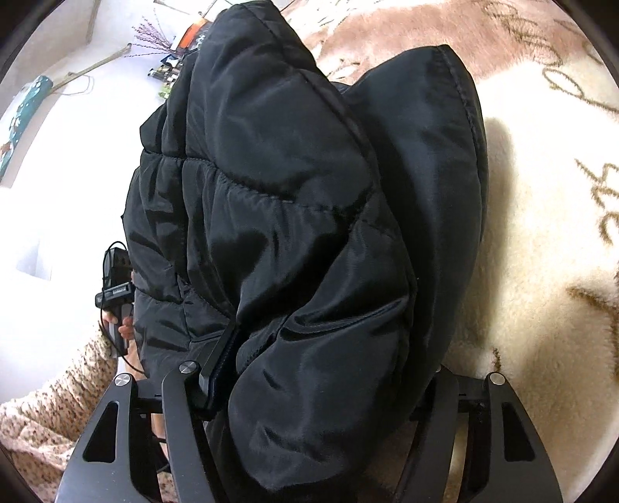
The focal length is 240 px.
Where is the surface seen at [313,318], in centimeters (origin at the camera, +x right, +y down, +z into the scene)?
(0.1, 1.6, 6.6)

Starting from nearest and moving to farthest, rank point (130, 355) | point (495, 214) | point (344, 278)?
point (344, 278) < point (495, 214) < point (130, 355)

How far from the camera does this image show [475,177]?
6.2cm

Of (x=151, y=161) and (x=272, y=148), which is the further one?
(x=151, y=161)

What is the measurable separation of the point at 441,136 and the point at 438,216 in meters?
0.027

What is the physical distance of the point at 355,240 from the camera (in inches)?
2.46

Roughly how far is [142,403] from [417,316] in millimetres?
103

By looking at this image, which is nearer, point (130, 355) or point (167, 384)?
point (167, 384)

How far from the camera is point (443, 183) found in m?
0.063

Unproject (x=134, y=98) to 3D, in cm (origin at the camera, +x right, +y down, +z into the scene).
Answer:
(-150.8, -140.2, 128.6)

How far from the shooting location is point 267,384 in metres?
0.067

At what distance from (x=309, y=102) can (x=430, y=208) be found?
0.161 ft

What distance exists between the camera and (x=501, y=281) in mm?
83

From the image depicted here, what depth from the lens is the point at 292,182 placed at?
0.067 m

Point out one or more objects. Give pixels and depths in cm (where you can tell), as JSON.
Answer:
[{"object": "rug", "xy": [542, 232]}, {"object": "jacket", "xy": [294, 216], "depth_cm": 6.9}, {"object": "speckled sleeve", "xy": [47, 410]}]

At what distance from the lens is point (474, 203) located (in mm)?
63

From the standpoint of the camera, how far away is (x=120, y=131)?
1253mm
